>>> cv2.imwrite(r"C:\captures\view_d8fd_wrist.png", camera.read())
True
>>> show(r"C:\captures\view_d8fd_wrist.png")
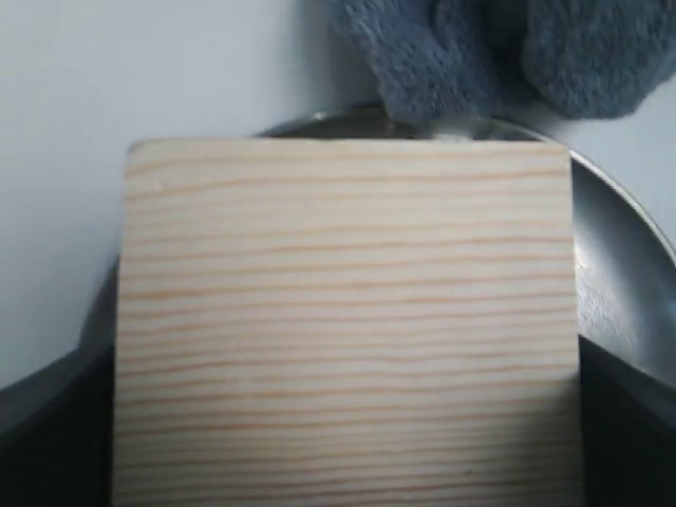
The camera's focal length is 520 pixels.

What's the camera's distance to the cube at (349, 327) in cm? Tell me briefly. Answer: The camera depth at the cube at (349, 327) is 8 cm.
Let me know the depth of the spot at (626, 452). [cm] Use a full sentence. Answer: From the lens, the spot at (626, 452) is about 7 cm away.
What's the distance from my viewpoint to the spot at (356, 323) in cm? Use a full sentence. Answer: The camera is separated from the spot at (356, 323) by 8 cm.
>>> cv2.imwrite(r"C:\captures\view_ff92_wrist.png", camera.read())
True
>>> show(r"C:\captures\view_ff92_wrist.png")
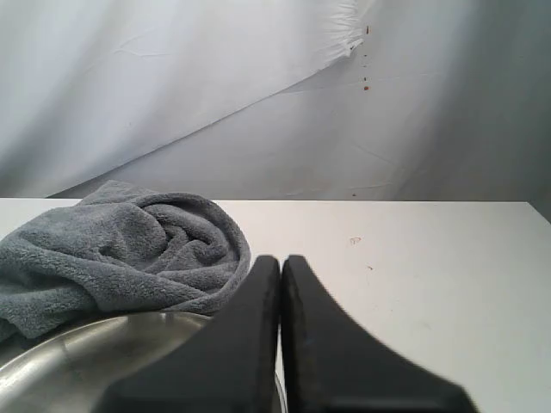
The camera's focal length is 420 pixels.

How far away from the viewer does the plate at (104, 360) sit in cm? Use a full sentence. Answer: From the lens, the plate at (104, 360) is about 39 cm away.
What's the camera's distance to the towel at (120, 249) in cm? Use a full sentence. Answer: The distance between the camera and the towel at (120, 249) comes out to 48 cm.
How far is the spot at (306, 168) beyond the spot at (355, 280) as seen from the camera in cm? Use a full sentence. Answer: How much farther the spot at (306, 168) is than the spot at (355, 280) from the camera: 45 cm.
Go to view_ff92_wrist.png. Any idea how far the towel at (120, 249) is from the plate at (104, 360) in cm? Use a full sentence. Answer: The towel at (120, 249) and the plate at (104, 360) are 13 cm apart.
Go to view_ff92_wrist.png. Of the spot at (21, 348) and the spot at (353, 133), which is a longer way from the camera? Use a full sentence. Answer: Of the pair the spot at (21, 348) and the spot at (353, 133), the one farther out is the spot at (353, 133).
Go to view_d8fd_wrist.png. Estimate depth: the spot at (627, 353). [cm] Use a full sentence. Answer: The photo places the spot at (627, 353) at a depth of 23 cm.
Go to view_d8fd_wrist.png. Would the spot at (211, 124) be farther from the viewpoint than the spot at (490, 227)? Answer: yes
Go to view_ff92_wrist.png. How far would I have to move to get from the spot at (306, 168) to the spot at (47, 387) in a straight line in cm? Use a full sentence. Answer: The distance of the spot at (306, 168) from the spot at (47, 387) is about 68 cm.
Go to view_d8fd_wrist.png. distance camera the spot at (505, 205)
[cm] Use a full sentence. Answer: The spot at (505, 205) appears at a camera distance of 8 cm.
